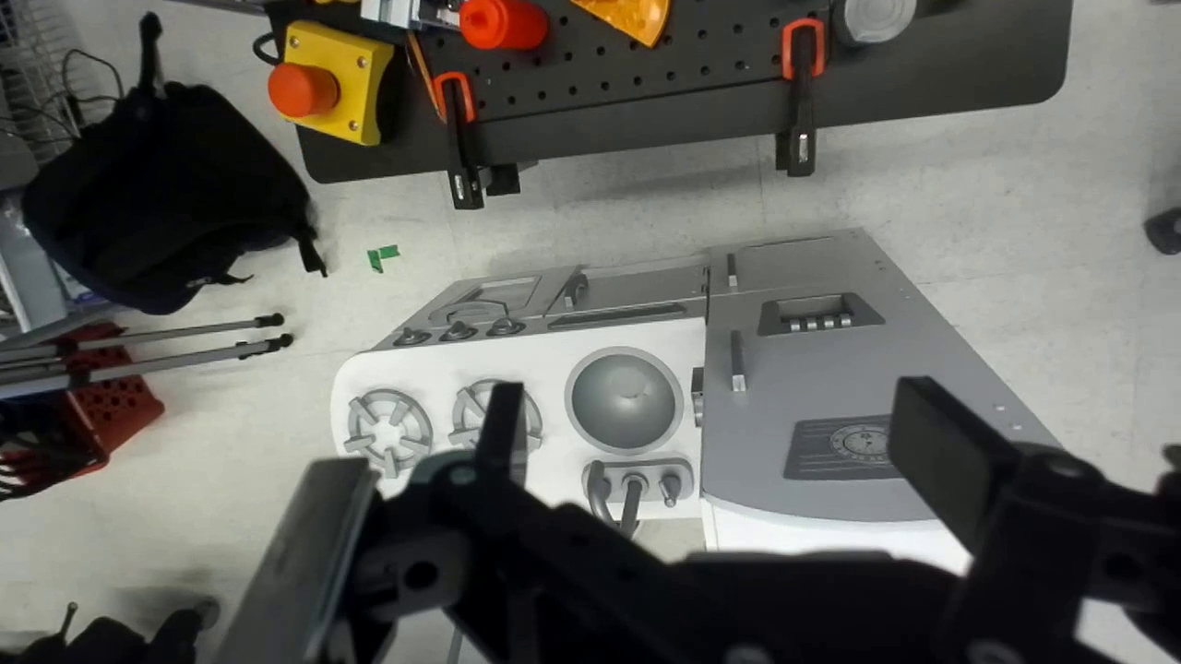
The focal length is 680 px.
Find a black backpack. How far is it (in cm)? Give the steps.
Location: (170, 195)
Opposite edges: (82, 284), (255, 128)
Apparent span = √((255 - 82)² + (284 - 128)²) = 233 px
Actual span ≈ 43.4 cm
Depth = focal length · actual span / apparent span = 680 · 43.4 / 233 = 126.7 cm
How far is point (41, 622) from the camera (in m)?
2.081
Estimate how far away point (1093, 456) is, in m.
1.309
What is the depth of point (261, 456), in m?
1.695
